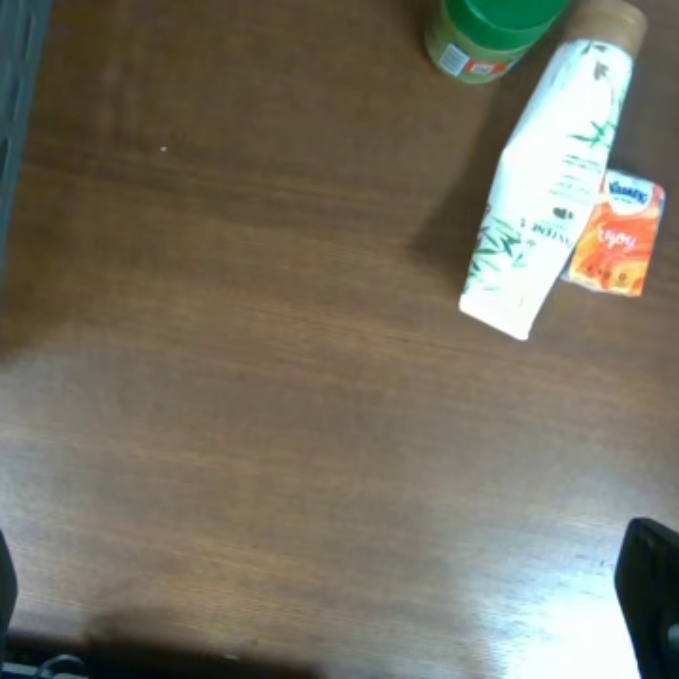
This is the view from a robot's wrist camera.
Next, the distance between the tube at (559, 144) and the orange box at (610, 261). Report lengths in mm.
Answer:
83 mm
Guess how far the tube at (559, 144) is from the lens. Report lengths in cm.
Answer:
38.5 cm
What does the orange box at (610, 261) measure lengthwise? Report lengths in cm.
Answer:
7.8 cm
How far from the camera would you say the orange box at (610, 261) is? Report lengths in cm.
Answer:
40.0 cm
